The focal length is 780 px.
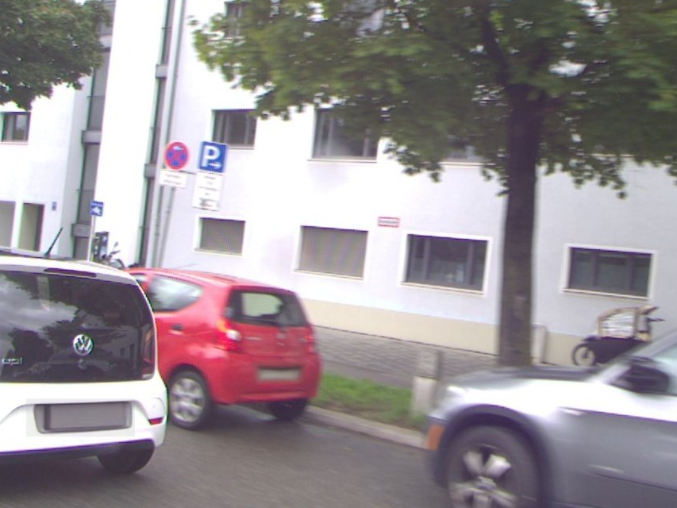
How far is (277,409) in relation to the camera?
29.0 ft

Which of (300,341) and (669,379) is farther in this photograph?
(300,341)

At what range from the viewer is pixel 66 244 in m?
26.3

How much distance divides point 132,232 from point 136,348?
20.3 metres

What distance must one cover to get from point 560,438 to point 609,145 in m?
5.56

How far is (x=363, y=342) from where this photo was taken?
16.4m

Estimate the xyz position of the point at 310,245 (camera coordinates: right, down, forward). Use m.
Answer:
(-0.65, -0.19, 20.14)

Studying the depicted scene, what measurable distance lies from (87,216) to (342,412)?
776 inches

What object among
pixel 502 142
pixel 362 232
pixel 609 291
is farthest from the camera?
pixel 362 232

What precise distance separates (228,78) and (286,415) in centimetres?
366

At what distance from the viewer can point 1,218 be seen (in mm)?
29565

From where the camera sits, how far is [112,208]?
2531 centimetres

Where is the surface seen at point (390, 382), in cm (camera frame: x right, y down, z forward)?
(74, 172, 1074)

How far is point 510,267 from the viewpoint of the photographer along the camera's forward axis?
338 inches

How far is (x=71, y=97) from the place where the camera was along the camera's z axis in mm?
26338

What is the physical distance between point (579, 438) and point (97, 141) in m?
23.5

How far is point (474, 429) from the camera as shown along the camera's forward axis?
5543 mm

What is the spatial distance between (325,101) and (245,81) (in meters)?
1.62

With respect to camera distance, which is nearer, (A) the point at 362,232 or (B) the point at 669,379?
(B) the point at 669,379

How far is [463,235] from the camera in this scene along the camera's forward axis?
1733 cm

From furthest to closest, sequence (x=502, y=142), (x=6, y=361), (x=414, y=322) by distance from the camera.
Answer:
(x=414, y=322) > (x=502, y=142) > (x=6, y=361)

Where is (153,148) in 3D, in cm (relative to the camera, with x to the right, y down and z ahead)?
(-540, -298, 2469)

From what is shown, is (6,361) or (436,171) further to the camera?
(436,171)
